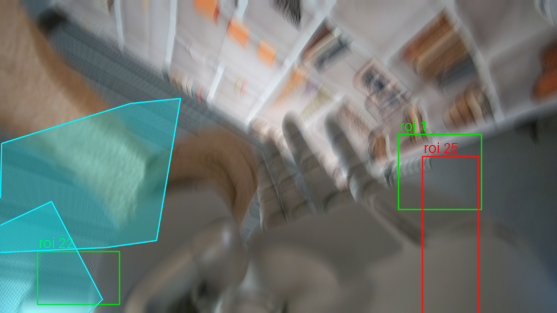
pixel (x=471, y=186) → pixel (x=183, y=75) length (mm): 1789
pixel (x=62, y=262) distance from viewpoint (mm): 897
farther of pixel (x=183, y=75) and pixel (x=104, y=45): pixel (x=104, y=45)
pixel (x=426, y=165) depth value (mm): 1570
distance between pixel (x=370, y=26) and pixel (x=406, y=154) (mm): 502
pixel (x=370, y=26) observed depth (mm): 488
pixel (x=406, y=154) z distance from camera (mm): 781
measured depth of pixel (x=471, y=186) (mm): 1282
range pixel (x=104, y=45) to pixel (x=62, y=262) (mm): 1228
